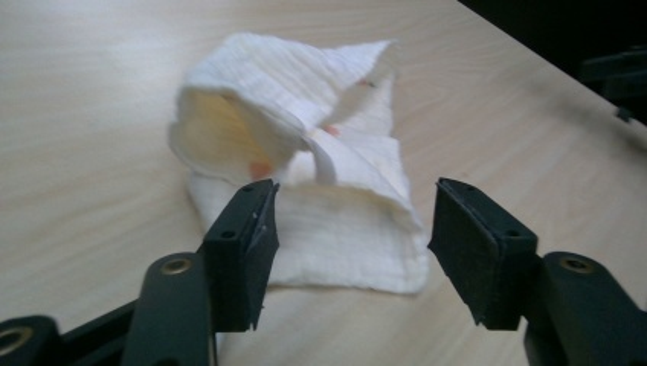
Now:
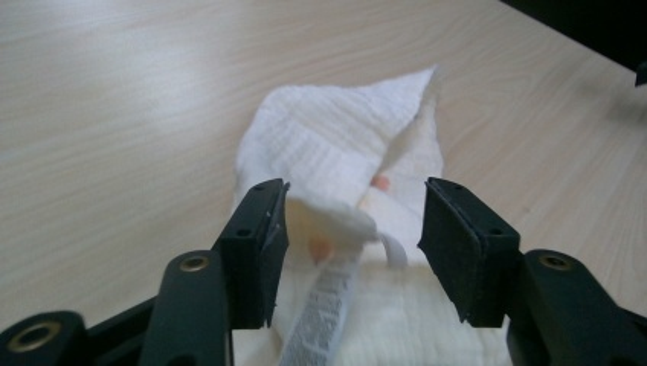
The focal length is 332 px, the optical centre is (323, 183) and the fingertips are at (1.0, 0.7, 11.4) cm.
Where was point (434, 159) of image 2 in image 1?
[384, 121]
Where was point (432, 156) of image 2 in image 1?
[383, 118]
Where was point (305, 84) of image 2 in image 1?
[268, 35]
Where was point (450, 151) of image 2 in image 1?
[403, 120]
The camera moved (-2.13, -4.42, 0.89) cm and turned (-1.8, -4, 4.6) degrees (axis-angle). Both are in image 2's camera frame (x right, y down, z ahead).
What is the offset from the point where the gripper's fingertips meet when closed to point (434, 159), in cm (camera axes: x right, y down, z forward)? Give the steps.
In image 1: (384, 121)
Lens distortion: small
With the camera's turn undone = (384, 121) rotated by (1.8, 4, -4.6) degrees = (403, 103)
Parallax in y = 103 - 159 = -56 px
Pixels from centre = 103 - 183 = -80 px
Depth = (focal length * move down - pixels from centre * move ahead) / parallax = (332 * (-4.42) - (-80) * 0.89) / (-56) = (-1467.44 - (-71.2)) / (-56) = -1396.24 / (-56) = 24.9 cm
Right of the camera = (x - centre x) * depth / focal length = (434 - 323) * 24.9 / 332 = 8.3 cm
Down from the camera = (y - centre y) * depth / focal length = (159 - 183) * 24.9 / 332 = -1.8 cm
From the fingertips = (right, down, depth) - fingertips = (8.3, -1.8, 24.9) - (1.0, 0.7, 11.4) = (7.3, -2.5, 13.5) cm
Between the fingers? no
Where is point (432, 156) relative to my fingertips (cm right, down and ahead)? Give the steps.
In image 1: (383, 118)
Lens distortion: small
With the camera's turn undone = (383, 118) rotated by (1.8, 4, -4.6) degrees = (402, 100)
Parallax in y = 100 - 156 = -56 px
Pixels from centre = 100 - 183 = -83 px
Depth = (focal length * move down - pixels from centre * move ahead) / parallax = (332 * (-4.42) - (-83) * 0.89) / (-56) = (-1467.44 - (-73.87)) / (-56) = -1393.57 / (-56) = 24.9 cm
Right of the camera = (x - centre x) * depth / focal length = (432 - 323) * 24.9 / 332 = 8.2 cm
Down from the camera = (y - centre y) * depth / focal length = (156 - 183) * 24.9 / 332 = -2.0 cm
From the fingertips = (right, down, depth) - fingertips = (8.2, -2.0, 24.9) - (1.0, 0.7, 11.4) = (7.2, -2.7, 13.5) cm
Between the fingers? no
